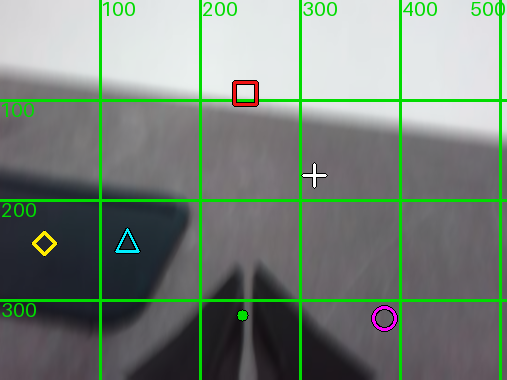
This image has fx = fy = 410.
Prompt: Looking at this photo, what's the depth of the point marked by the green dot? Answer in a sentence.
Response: The z-distance from the camera to the point marked by the green dot is 0.110 m.

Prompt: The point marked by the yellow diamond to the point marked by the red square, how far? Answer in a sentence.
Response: A straight line from the point marked by the yellow diamond to the point marked by the red square would be 0.454 m long.

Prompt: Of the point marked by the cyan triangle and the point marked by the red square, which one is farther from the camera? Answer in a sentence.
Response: Of the point marked by the red square and the point marked by the cyan triangle, the one farther from the camera is the point marked by the red square.

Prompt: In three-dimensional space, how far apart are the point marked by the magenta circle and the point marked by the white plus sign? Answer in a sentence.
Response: The distance of the point marked by the magenta circle from the point marked by the white plus sign is about 0.229 m.

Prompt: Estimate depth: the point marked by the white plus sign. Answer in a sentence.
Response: The point marked by the white plus sign lies at roughly 0.509 m from the camera.

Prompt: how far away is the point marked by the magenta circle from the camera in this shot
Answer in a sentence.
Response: The distance between the lens and the point marked by the magenta circle is 0.310 m.

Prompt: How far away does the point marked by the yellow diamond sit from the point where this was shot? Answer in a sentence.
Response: The range from the camera to the point marked by the yellow diamond is 0.335 m.

